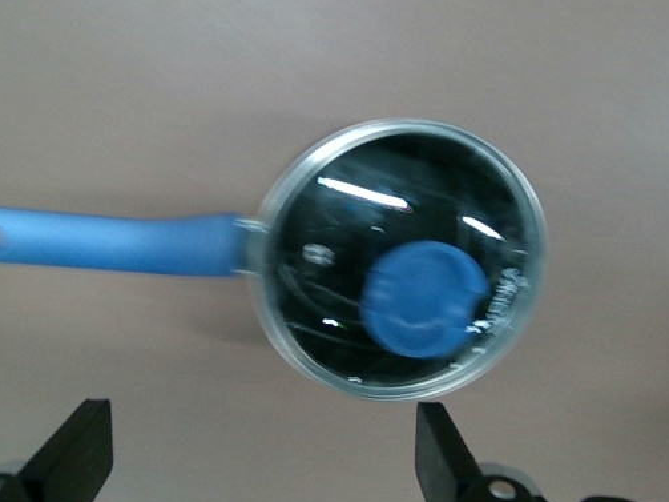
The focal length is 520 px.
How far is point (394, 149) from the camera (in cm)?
28.8
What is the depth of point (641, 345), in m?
0.422
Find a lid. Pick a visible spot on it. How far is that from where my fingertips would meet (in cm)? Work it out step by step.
Where the fingertips would meet: pixel (265, 411), depth ≈ 16.4 cm
Lid: pixel (398, 257), depth ≈ 25.6 cm
Forward = object depth - fingertip depth = 25.6 - 16.4 = 9.2 cm
Right of the fingertips ≈ 6.0 cm
Down from the fingertips ≈ -4.2 cm
Straight-line distance = √(forward² + right² + down²) = √(9.2² + 6.0² + (-4.2)²) = 11.8 cm
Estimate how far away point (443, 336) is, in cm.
26.2
